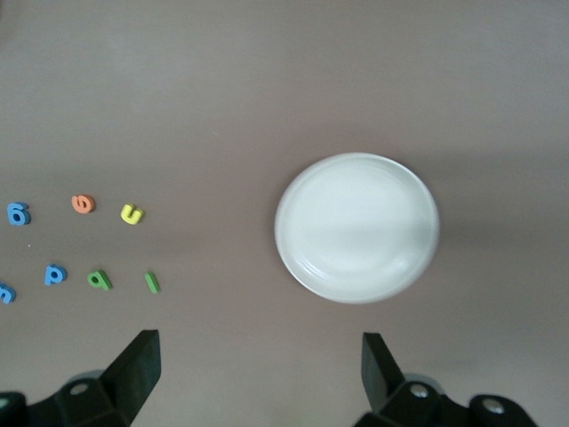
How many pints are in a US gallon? There are 8 pints in a US gallon.
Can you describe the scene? A round white plate sits on a plain greyish-beige surface, with several small colorful letter-shaped pieces scattered to its left. Two black gripper fingers reach in from the bottom edge.
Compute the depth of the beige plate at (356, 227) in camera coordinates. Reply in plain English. The camera depth at the beige plate at (356, 227) is 44.7 cm.
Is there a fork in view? No, there is no fork in view.
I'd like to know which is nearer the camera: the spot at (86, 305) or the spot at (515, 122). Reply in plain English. Between the spot at (515, 122) and the spot at (86, 305), the nearer to the camera turns out to be the spot at (515, 122).
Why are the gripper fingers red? The gripper fingers are actually black, not red.
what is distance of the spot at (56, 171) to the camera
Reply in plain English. The camera sees the spot at (56, 171) at a depth of 45.6 cm.
